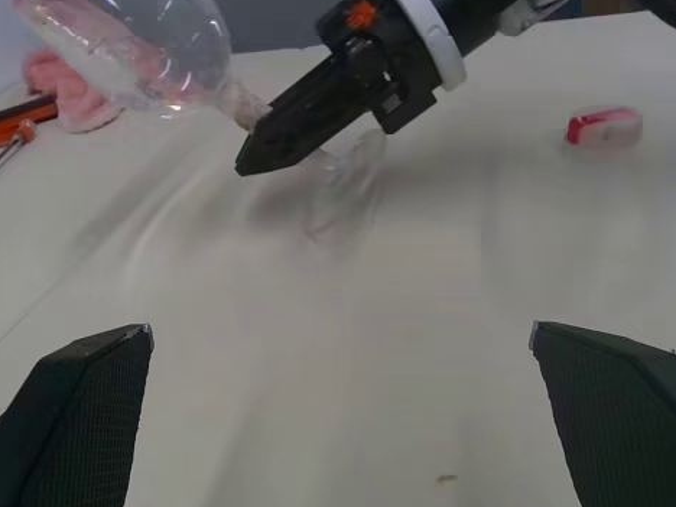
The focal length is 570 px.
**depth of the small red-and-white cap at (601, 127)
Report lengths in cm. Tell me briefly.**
34.4 centimetres, roughly.

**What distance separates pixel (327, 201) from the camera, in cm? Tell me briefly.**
Looks like 34.7 centimetres.

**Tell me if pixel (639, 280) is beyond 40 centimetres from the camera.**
nope

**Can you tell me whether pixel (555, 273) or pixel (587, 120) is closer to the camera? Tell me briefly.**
Pixel (555, 273), by the look of it.

